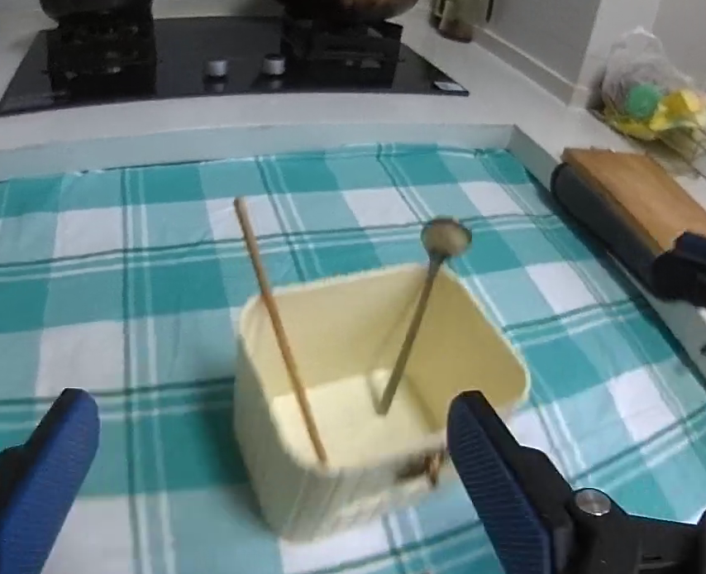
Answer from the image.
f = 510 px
Comparing how far the surface at column 226, row 573 and the surface at column 508, row 151 are from the camera, the nearer is the surface at column 226, row 573.
Seen from the camera, the surface at column 434, row 54 lies at a depth of 98.0 centimeters.
The z-distance from the camera to the surface at column 165, row 241 is 51.2 centimeters.
From the viewpoint of this photo, the surface at column 286, row 264 is 52.3 centimeters away.
The surface at column 475, row 198 appears at a camera distance of 68.6 centimeters.
The photo places the surface at column 649, row 91 at a depth of 76.2 centimeters.
Straight-line distance, the surface at column 165, row 241 to the surface at column 508, row 151: 56.3 centimeters.
